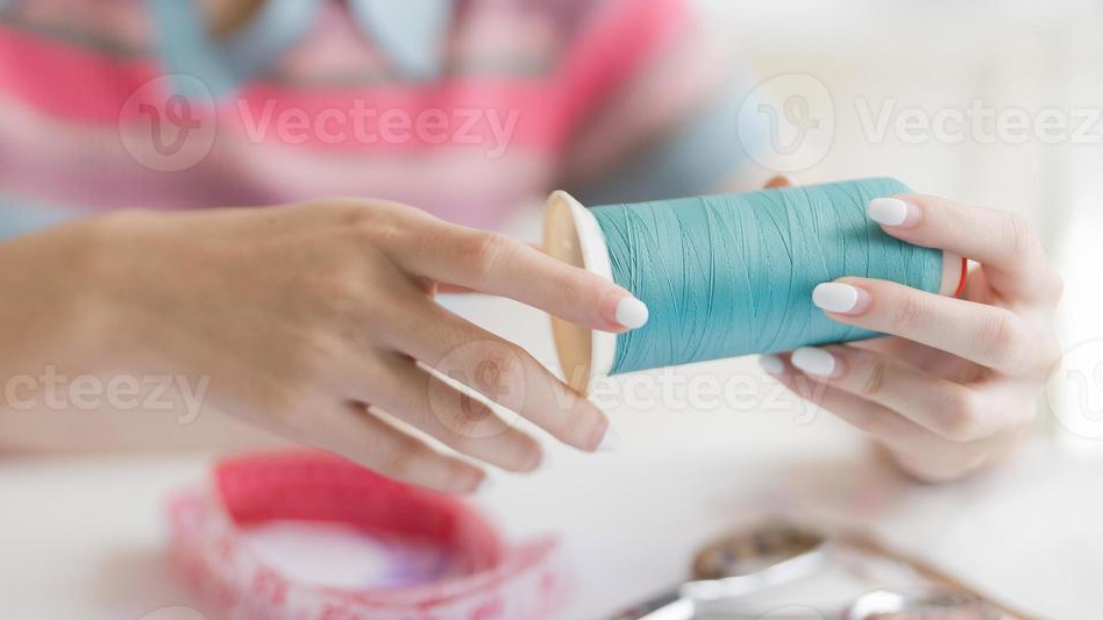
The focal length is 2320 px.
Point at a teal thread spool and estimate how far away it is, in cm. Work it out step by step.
Pixel: (728, 270)
Edges: (554, 321), (958, 256)
Size in pixels = √((958 − 554)² + (321 − 256)²) = 409 px
Real size ≈ 13.1 cm
Depth = focal length × real size ÷ size in pixels = 2320 × 13.1 ÷ 409 = 74.3 cm
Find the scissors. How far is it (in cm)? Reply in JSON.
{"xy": [662, 612], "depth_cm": 80.5}
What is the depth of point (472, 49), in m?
1.12
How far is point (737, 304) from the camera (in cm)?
74.2
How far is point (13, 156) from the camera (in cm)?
109.2
